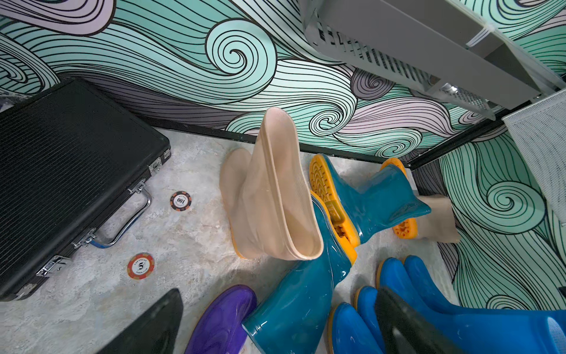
From the camera's point of view, is the black case at (61, 172) more than 10 cm away?
Options: No | Yes
Yes
So which is further, pixel (125, 22) or pixel (458, 228)?
Options: pixel (458, 228) | pixel (125, 22)
pixel (458, 228)
What's the straight distance from the black case at (61, 172) over to pixel (113, 16)?
Options: 24.1 cm | 5.1 cm | 14.3 cm | 8.5 cm
24.1 cm
How far apart, point to point, are pixel (188, 210) and pixel (312, 327)?
Options: 90.6 cm | 32.8 cm | 54.5 cm
32.8 cm
Out of pixel (312, 327) and pixel (47, 190), which is closer in?
Options: pixel (47, 190) | pixel (312, 327)
pixel (47, 190)
What's the range from the camera to pixel (113, 16)?
Options: 107.4 cm | 30.7 cm | 16.4 cm | 57.4 cm
30.7 cm
What's the range from the camera to pixel (188, 210)?
Options: 41.7 cm | 26.8 cm
41.7 cm
